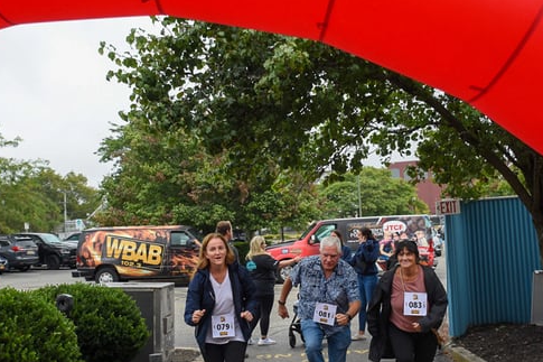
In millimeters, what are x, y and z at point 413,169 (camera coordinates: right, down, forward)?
(2645, -206, 14136)

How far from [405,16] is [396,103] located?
8.96 meters

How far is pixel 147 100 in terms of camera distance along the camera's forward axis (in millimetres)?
9424

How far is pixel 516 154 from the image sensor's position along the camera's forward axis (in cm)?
1054

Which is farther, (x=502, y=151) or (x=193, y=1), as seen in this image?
(x=502, y=151)

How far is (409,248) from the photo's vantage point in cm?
796

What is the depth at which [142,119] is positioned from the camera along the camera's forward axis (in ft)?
32.6

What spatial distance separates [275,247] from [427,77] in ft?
83.1

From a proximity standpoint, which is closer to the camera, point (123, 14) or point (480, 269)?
point (123, 14)

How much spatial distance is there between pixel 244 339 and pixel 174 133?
12.5ft

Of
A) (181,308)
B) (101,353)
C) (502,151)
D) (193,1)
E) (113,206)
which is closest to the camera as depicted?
(193,1)

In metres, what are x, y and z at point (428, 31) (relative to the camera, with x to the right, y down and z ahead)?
(0.66, -0.62, 3.20)

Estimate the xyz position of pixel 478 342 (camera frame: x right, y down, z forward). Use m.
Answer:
(3.22, 2.51, 11.74)

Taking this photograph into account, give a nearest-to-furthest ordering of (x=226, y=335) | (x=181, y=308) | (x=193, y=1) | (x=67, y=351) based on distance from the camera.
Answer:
1. (x=193, y=1)
2. (x=67, y=351)
3. (x=226, y=335)
4. (x=181, y=308)

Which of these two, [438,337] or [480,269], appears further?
[480,269]

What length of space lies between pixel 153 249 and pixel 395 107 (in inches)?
668

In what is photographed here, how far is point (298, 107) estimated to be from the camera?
923 centimetres

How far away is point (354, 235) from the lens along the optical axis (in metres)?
28.8

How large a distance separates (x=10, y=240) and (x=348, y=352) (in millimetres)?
34590

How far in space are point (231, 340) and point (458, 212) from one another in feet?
21.4

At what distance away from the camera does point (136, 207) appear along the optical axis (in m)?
38.4

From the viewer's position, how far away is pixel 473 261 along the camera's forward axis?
520 inches

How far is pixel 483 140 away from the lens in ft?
34.4
